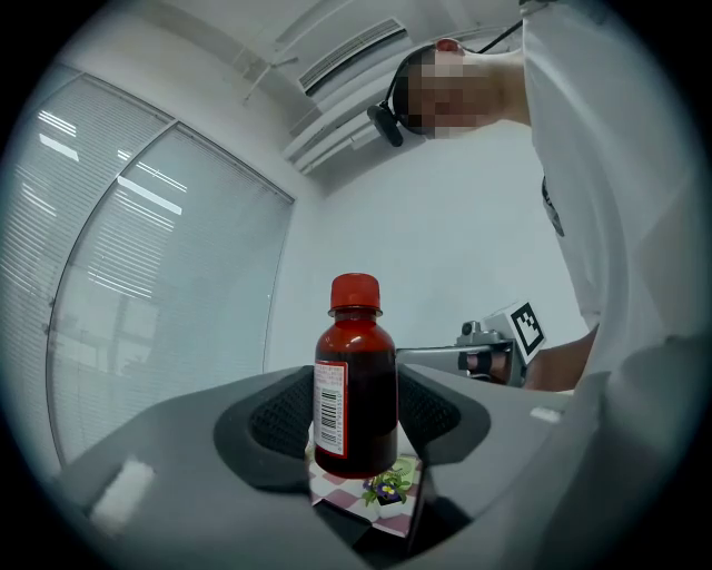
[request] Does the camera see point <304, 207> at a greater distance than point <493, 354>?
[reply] yep
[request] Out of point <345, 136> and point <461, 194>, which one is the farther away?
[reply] That would be point <345, 136>.
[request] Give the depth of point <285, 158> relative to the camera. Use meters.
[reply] Its depth is about 1.238 m.
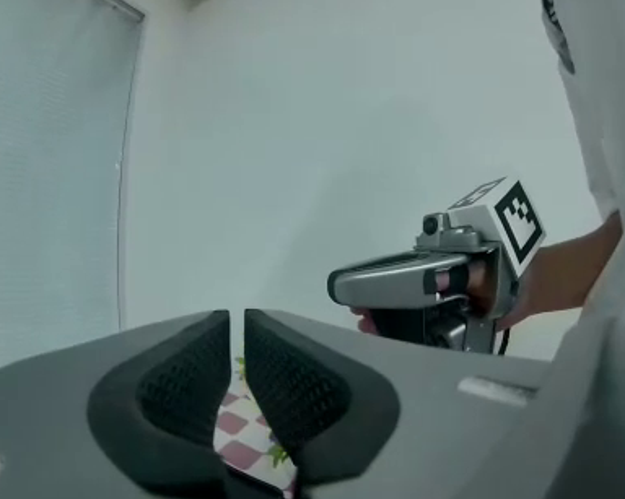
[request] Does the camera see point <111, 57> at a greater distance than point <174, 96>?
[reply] nope
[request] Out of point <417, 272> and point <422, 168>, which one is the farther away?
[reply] That would be point <422, 168>.
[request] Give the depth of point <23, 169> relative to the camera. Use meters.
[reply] Its depth is about 0.386 m.
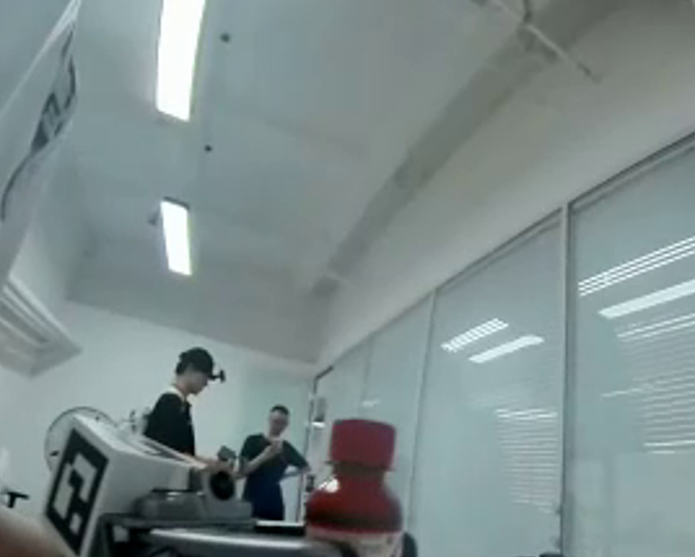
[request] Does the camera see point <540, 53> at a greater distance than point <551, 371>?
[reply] yep
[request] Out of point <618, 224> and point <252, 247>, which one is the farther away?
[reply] That would be point <252, 247>.
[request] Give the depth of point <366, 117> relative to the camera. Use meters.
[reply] Its depth is about 2.665 m.
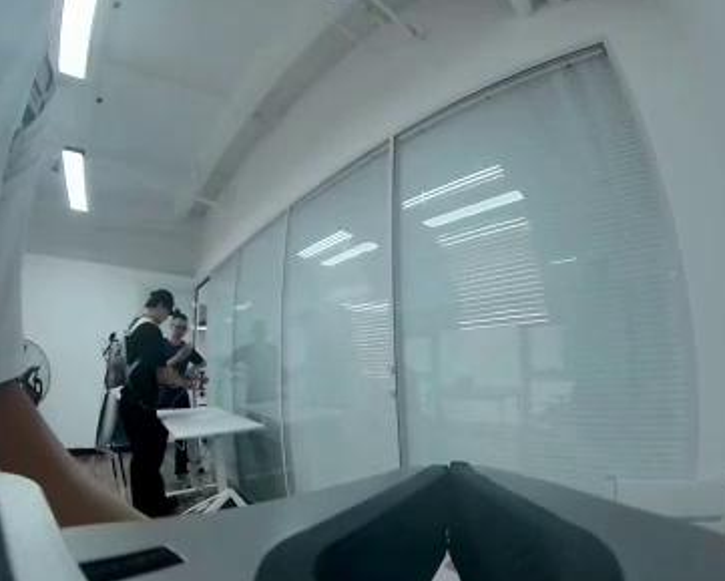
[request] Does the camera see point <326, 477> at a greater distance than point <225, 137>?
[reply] nope
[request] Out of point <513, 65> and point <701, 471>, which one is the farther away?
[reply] That would be point <513, 65>.
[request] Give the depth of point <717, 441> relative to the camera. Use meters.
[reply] Its depth is about 0.371 m.
